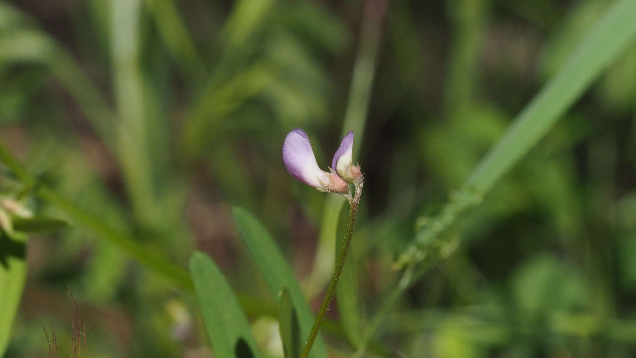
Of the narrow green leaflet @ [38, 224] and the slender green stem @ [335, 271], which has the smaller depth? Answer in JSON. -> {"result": "slender green stem"}
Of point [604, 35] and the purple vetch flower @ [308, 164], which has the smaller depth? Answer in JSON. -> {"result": "purple vetch flower @ [308, 164]"}
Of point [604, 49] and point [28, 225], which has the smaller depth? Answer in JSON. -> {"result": "point [28, 225]"}
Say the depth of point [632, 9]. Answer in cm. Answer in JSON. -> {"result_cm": 17.6}
